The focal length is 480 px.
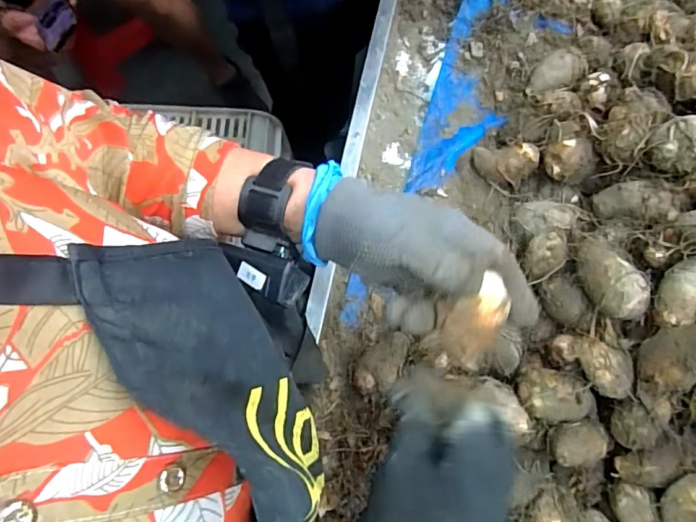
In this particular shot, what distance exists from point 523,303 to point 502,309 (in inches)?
0.84

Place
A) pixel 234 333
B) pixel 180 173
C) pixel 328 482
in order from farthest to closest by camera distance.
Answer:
pixel 328 482, pixel 180 173, pixel 234 333

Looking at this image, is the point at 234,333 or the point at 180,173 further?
the point at 180,173

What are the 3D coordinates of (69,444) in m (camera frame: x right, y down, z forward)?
(-0.107, 0.071, 0.187)

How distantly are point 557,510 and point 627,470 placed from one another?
0.07m

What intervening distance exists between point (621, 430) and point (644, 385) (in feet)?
0.16

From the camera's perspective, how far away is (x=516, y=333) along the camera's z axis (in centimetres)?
45.9

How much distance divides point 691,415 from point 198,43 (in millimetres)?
1476

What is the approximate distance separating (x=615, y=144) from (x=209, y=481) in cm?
43.7

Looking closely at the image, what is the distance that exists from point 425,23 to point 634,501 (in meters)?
0.55

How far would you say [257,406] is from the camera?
271 mm

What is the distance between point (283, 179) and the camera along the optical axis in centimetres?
32.5

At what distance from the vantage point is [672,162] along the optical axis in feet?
1.38

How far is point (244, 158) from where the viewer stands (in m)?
0.34

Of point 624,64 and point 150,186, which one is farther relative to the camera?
point 624,64

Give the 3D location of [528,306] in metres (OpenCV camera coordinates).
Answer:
(0.114, 0.029, 0.303)

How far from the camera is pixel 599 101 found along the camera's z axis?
0.52 m

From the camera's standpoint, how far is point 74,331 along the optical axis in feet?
0.65

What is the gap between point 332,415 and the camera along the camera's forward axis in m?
0.47

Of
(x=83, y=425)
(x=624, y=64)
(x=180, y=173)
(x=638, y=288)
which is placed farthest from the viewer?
(x=624, y=64)

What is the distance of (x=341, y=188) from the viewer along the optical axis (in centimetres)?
30.9

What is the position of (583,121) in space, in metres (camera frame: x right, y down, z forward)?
(0.242, -0.143, 0.493)

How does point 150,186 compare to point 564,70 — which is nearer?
point 150,186
